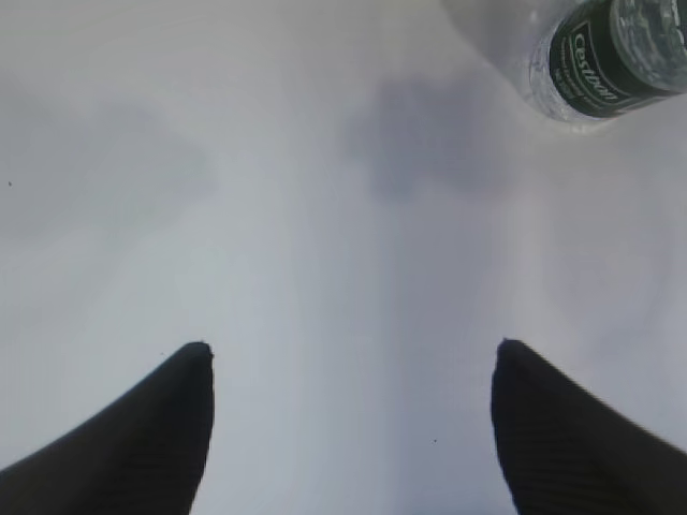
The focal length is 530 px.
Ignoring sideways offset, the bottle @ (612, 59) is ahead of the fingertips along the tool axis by 12.9 cm.
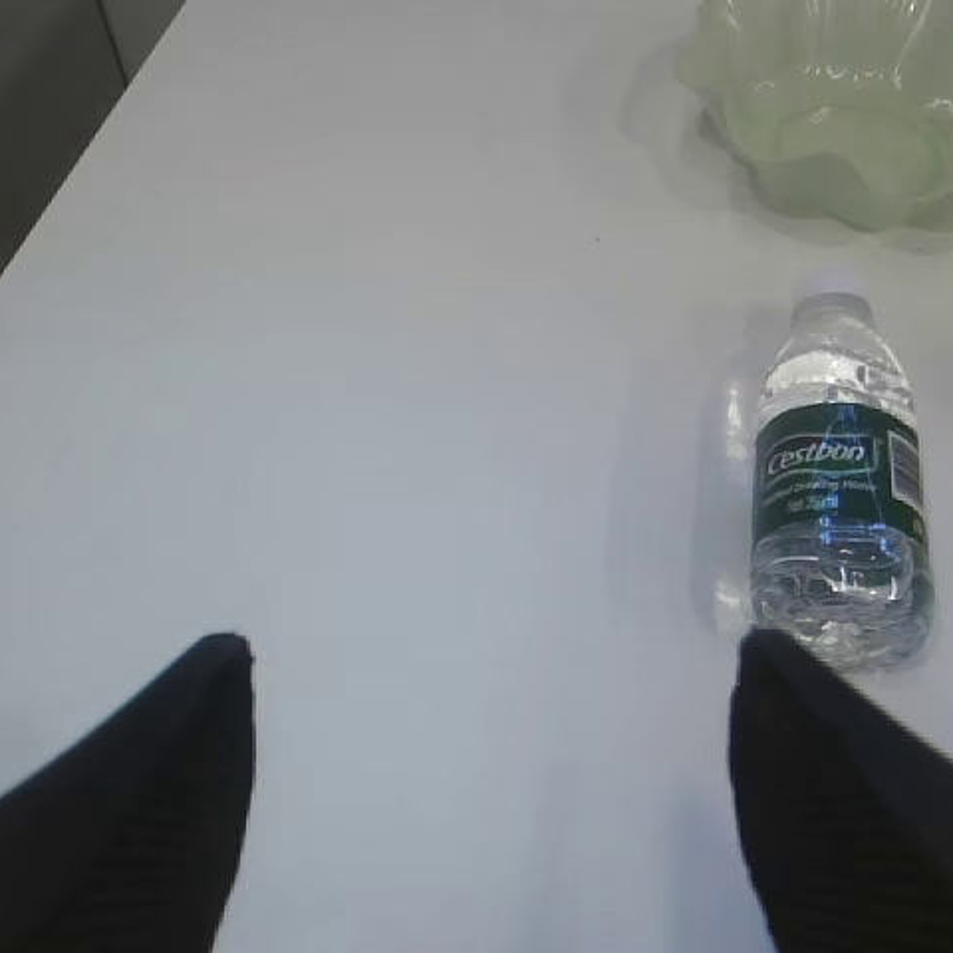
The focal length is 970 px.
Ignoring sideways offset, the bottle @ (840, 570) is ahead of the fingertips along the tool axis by 19.1 cm.
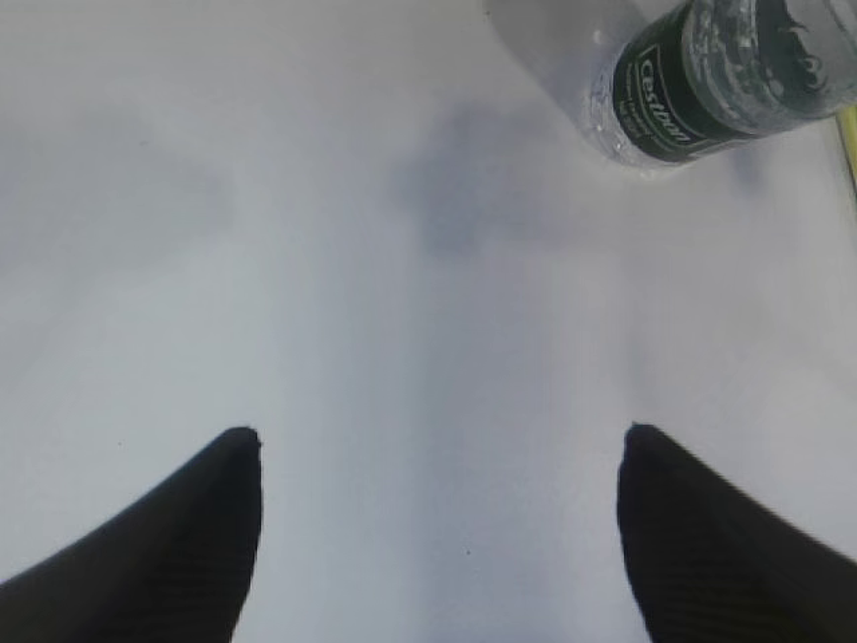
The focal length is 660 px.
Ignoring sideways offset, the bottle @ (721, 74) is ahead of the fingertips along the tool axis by 12.8 cm.
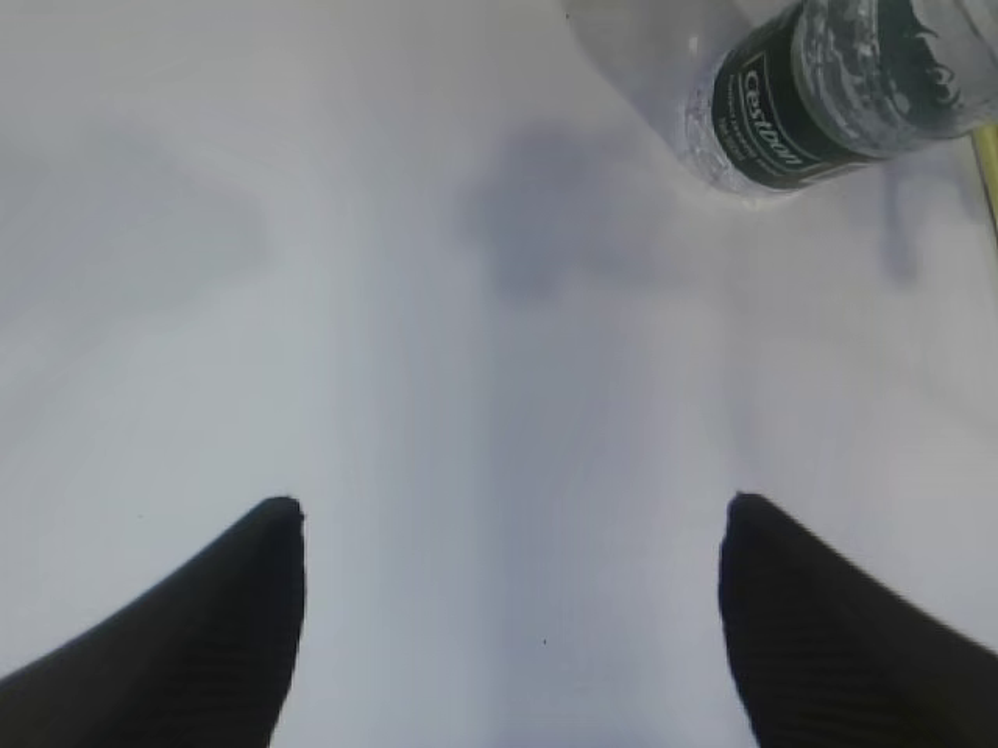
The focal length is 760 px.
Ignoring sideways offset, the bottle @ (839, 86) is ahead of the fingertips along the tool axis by 12.8 cm.
